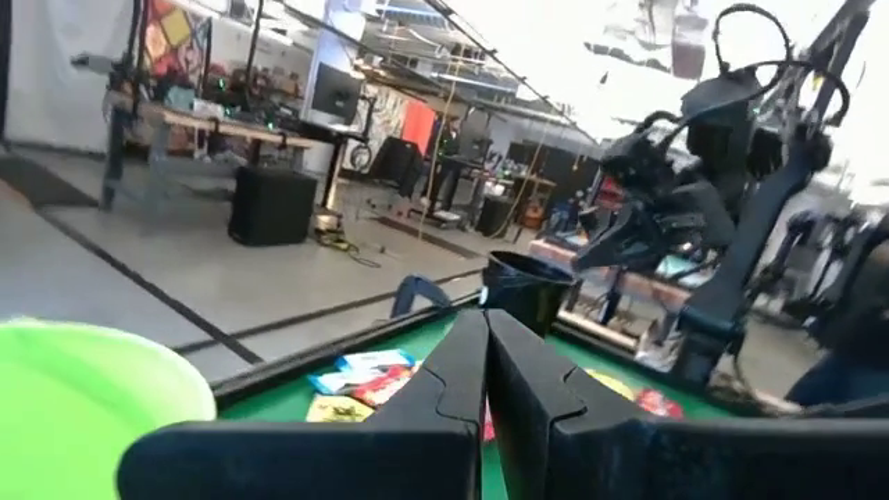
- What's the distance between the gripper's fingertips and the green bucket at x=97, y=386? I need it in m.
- The green bucket at x=97, y=386 is 0.240 m away.
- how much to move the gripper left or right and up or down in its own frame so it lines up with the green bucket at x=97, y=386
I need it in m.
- Go 0.197 m left and 0.092 m down.
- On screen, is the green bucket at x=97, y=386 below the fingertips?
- Yes.
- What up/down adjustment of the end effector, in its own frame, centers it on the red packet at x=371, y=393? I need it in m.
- You'd move 0.217 m down.
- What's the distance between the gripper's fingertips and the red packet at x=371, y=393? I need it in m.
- The red packet at x=371, y=393 is 0.350 m away.
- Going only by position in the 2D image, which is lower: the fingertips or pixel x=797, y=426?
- Pixel x=797, y=426 is lower in the 2D image.
